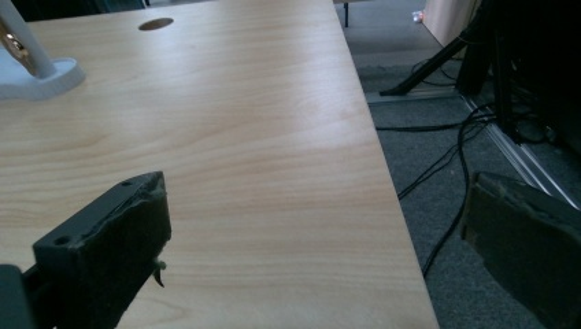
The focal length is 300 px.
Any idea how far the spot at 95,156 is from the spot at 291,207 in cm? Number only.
15
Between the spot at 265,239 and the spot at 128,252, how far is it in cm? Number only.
9
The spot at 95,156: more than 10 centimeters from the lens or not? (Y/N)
Y
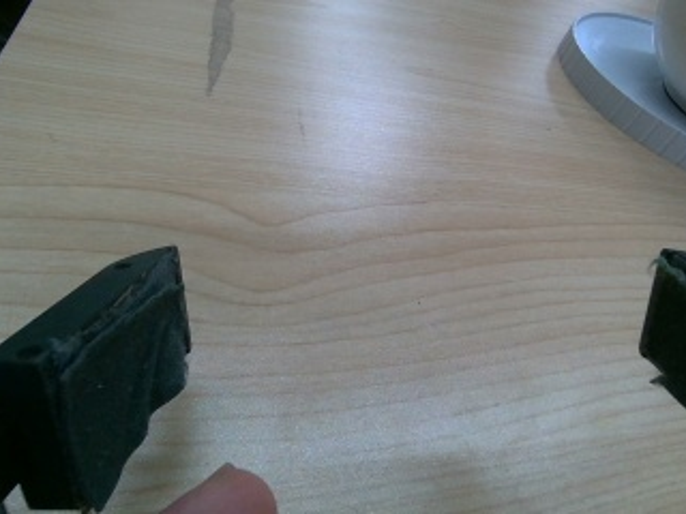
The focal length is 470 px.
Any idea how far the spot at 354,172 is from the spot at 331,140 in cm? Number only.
2
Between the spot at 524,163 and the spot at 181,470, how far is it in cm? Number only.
17
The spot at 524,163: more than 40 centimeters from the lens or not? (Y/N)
N
